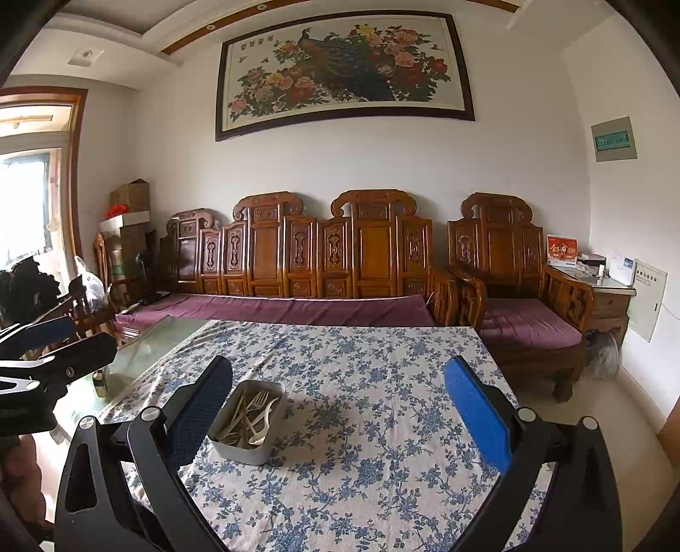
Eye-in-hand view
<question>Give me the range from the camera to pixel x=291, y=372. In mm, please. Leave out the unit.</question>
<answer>696</answer>
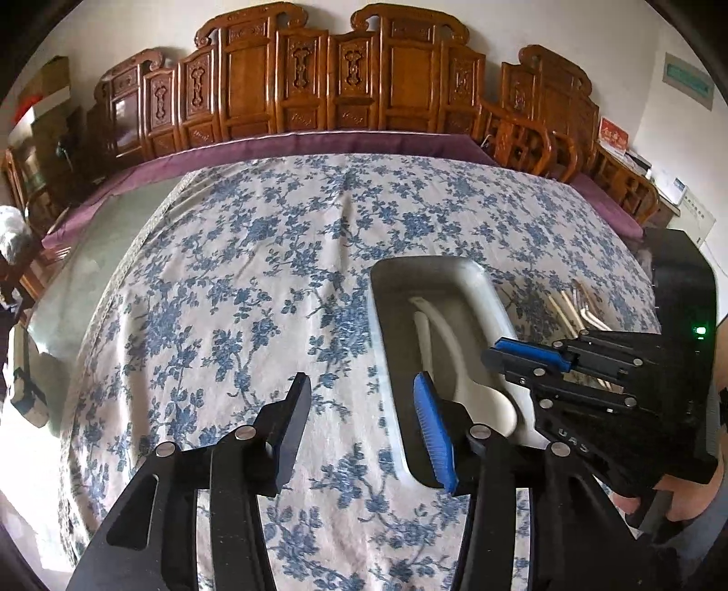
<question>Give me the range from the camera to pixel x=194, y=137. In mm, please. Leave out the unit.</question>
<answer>933</answer>
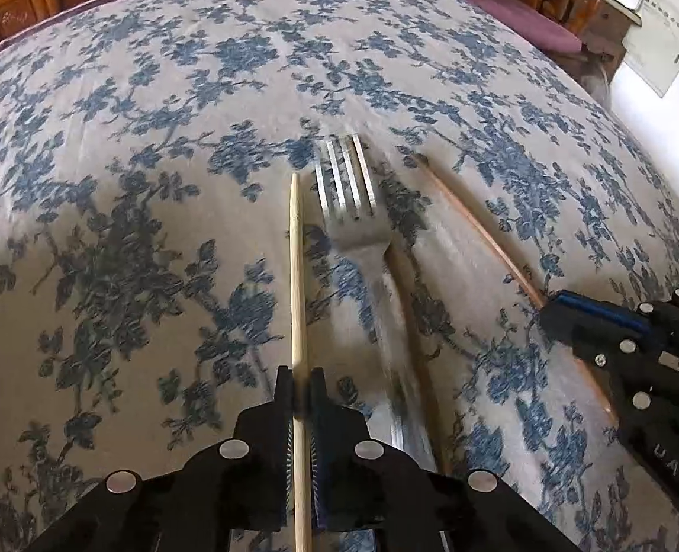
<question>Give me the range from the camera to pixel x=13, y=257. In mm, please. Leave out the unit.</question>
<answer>132</answer>
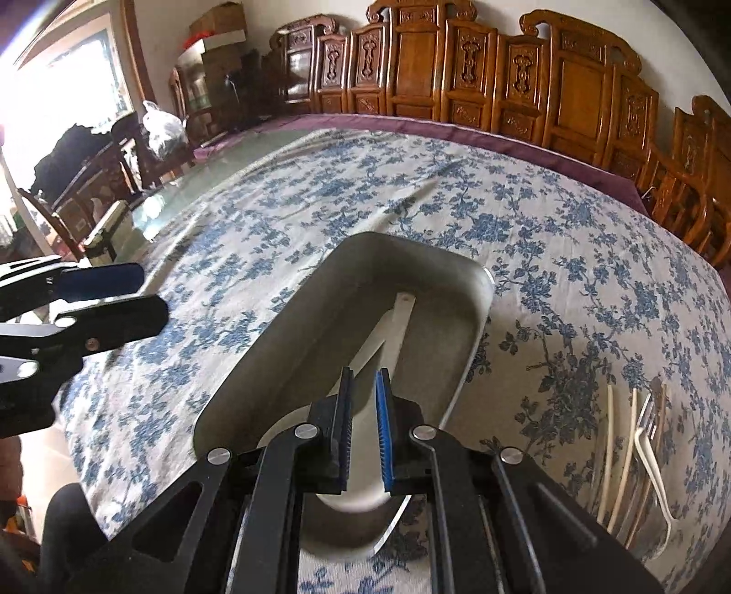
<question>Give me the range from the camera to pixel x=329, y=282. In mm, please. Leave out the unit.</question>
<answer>215</answer>
